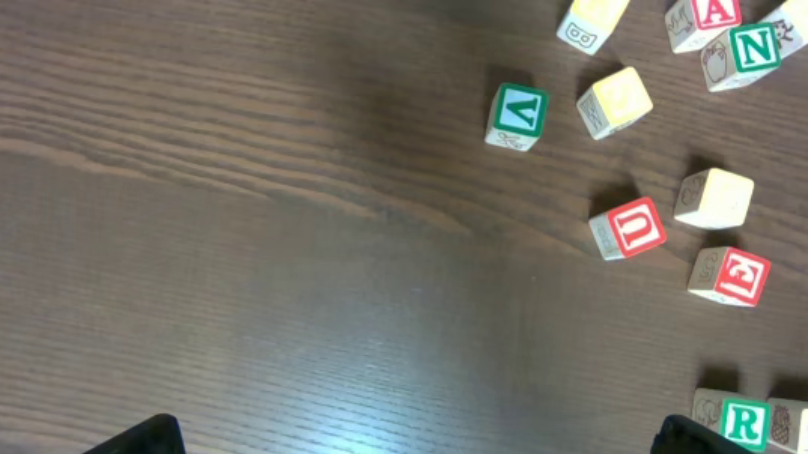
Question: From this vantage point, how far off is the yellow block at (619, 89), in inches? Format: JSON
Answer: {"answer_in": 11.8}

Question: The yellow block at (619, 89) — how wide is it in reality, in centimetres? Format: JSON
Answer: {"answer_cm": 2.9}

